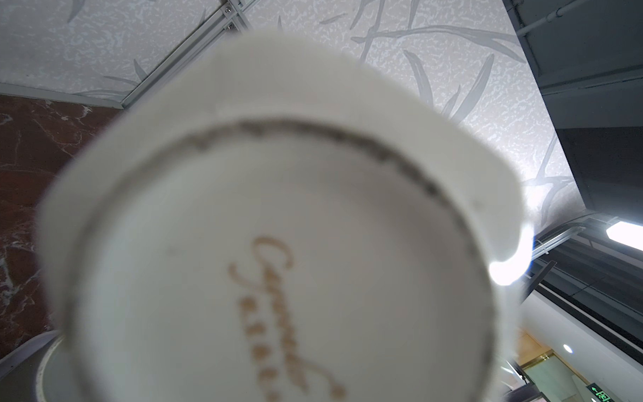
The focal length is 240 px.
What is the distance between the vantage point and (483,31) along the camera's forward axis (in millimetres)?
645

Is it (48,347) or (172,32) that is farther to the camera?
(172,32)

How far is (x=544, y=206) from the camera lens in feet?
2.524

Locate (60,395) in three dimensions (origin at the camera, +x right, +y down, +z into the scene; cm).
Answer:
(-18.7, 13.1, 16.5)

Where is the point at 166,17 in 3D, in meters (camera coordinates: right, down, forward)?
(-0.336, -0.370, 0.505)

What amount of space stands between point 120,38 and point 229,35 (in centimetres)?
23.6

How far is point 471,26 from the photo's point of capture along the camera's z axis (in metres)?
0.642

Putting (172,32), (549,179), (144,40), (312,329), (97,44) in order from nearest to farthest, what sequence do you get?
(312,329), (97,44), (144,40), (172,32), (549,179)

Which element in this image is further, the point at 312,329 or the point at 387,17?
the point at 387,17

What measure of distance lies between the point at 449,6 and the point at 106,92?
887mm

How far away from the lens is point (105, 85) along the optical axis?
1.773 ft

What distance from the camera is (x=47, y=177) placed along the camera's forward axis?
0.345 meters

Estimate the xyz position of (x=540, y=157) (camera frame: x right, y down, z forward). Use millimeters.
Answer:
(659, -122, 730)

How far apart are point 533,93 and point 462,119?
20.0 centimetres

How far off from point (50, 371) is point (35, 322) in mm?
148

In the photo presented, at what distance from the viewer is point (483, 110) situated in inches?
27.31

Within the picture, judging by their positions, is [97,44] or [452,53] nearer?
[97,44]

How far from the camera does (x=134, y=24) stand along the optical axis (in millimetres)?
470

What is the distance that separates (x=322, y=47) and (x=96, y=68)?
19.68 inches

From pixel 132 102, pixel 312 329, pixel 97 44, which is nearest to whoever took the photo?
pixel 312 329

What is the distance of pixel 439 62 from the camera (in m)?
0.661

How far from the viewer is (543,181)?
749 millimetres

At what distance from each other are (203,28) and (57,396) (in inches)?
27.20
